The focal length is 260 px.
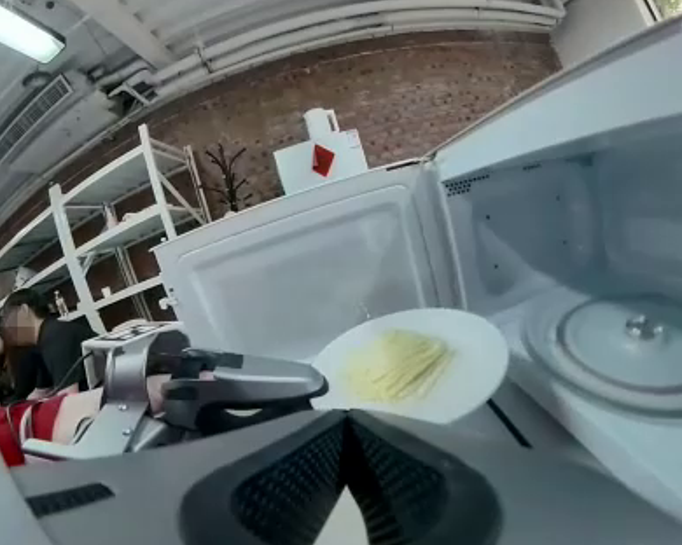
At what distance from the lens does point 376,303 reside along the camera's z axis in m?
0.281

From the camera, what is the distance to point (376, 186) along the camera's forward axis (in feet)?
0.808

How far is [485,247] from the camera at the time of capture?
0.864ft

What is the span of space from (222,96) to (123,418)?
94.01 inches

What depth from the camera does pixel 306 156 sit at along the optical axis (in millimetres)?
1363

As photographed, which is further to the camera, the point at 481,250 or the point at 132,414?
the point at 481,250

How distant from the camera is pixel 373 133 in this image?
1.867m

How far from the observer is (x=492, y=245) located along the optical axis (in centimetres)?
26.4

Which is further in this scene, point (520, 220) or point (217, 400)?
point (520, 220)

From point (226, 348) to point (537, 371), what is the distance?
32.6 cm

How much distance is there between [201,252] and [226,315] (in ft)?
0.248

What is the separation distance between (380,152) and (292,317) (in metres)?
1.906

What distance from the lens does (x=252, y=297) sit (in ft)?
0.919

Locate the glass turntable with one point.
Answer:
(646, 343)

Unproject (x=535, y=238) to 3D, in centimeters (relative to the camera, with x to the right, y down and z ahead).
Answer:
(22.9, -4.1, 26.6)

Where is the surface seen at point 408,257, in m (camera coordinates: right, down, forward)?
(0.070, -0.016, 0.267)

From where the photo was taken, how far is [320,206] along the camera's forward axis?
253 mm

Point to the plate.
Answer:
[411, 360]

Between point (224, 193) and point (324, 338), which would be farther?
point (224, 193)
